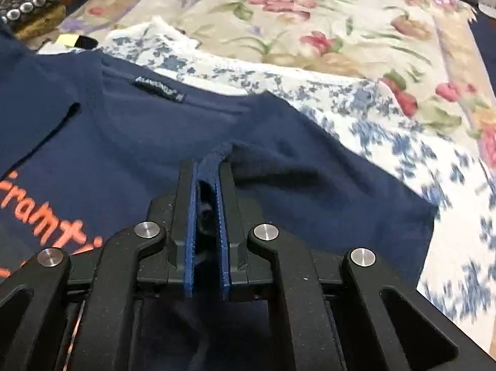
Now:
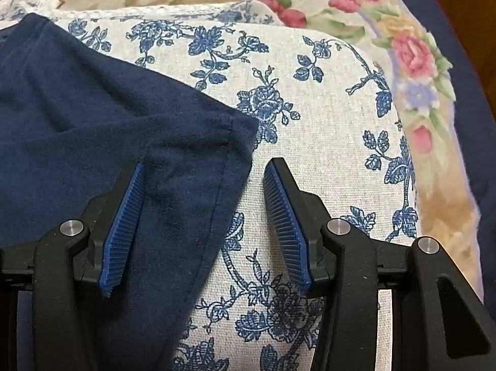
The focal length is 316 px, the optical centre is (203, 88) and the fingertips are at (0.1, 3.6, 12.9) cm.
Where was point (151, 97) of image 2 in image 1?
[381, 187]
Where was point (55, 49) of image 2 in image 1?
[304, 132]
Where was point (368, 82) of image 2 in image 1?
[486, 188]
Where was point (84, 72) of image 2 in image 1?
[334, 160]
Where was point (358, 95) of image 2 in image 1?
[481, 196]
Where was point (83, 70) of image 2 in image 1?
[333, 158]
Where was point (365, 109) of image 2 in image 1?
[483, 205]
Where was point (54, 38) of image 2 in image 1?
[302, 123]
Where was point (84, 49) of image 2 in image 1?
[334, 140]
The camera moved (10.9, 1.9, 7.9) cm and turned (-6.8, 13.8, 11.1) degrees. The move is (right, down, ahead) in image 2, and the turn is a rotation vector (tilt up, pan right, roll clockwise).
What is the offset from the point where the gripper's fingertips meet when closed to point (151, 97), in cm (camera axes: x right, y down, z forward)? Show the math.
Same point in image 1: (381, 187)
Lens distortion: too large to triangulate
Depth by eye ≈ 14.3 cm
Right of the camera = (x − centre x) × depth ÷ focal length = (151 − 203) × 14.3 ÷ 316 = -2.4 cm
Down from the camera = (y − centre y) × depth ÷ focal length = (97 − 88) × 14.3 ÷ 316 = 0.4 cm
From the fingertips = (right, down, depth) − fingertips = (-2.4, 0.4, 14.3) − (0.1, 3.6, 12.9) = (-2.5, -3.2, 1.4) cm
Is that point where the fingertips would close? no
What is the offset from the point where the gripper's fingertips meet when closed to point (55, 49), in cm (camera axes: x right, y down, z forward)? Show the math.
Same point in image 1: (304, 132)
Lens distortion: too large to triangulate
Depth by eye ≈ 16.6 cm
Right of the camera ≈ -8.5 cm
Down from the camera ≈ -2.2 cm
From the fingertips = (right, down, depth) − fingertips = (-8.5, -2.2, 16.6) − (0.1, 3.6, 12.9) = (-8.6, -5.8, 3.7) cm
Is that point where the fingertips would close? no
